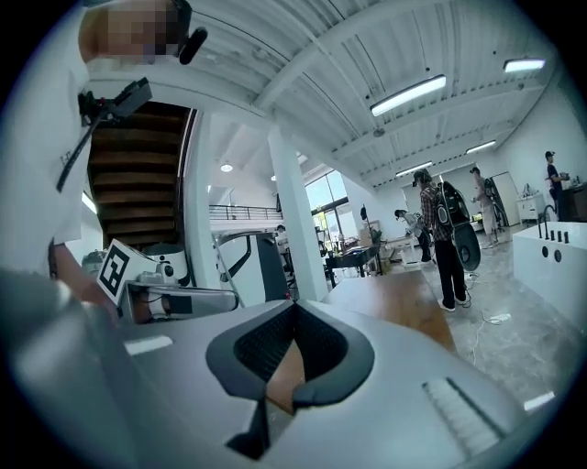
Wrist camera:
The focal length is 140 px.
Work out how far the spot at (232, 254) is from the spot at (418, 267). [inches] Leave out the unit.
106.0

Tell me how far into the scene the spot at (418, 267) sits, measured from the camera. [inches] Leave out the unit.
69.5

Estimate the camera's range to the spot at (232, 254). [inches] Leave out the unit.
53.1

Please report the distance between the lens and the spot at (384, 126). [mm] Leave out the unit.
1886

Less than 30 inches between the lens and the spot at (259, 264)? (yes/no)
No.

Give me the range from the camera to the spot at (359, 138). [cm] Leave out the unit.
227.5

